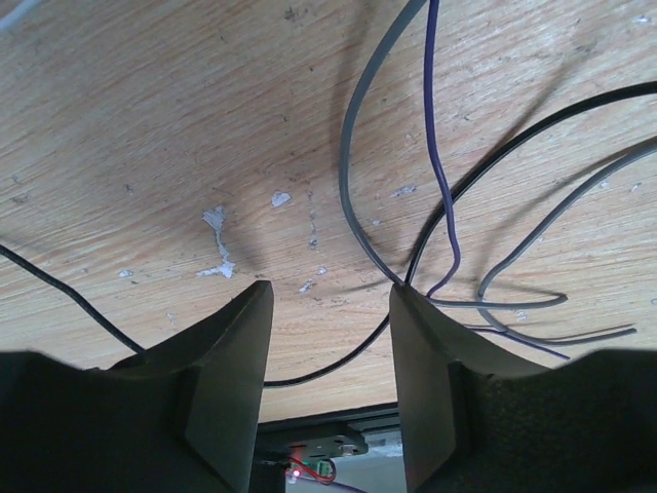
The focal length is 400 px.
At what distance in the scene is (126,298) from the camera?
17.2 cm

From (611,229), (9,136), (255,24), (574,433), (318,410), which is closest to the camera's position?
(574,433)

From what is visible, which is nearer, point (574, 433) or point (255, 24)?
point (574, 433)

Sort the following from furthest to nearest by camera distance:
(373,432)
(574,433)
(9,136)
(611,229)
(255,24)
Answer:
1. (373,432)
2. (611,229)
3. (9,136)
4. (255,24)
5. (574,433)

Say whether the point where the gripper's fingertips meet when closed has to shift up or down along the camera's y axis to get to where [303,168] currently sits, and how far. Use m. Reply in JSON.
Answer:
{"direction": "up", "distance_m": 0.041}

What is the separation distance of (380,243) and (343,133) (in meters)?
0.05

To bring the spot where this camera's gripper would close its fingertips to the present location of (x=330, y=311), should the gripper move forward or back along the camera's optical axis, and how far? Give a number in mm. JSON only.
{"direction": "forward", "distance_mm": 34}

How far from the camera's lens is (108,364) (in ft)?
0.73

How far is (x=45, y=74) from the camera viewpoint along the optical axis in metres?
0.10

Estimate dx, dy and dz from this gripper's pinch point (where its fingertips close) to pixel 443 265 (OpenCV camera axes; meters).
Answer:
(0.052, -0.011, 0.009)

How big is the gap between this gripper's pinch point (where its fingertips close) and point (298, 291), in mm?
21

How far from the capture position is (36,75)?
9.5 cm

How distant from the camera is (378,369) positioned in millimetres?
237

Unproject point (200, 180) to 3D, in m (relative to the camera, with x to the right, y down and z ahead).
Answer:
(-0.039, -0.020, 0.122)

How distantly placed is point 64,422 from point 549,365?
0.26 meters

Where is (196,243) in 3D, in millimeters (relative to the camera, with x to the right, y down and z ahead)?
(-48, -1, 145)

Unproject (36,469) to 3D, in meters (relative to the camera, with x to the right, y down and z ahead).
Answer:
(-0.026, 0.019, 0.035)

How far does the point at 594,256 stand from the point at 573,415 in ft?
0.47

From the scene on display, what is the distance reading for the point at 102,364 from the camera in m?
0.22

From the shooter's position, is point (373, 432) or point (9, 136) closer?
point (9, 136)

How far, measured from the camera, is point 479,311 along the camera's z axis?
18.5 centimetres

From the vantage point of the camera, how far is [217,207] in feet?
0.43

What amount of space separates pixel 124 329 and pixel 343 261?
116 millimetres

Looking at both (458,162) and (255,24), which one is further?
(458,162)

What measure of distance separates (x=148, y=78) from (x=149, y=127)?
14 mm

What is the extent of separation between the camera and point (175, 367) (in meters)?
0.07
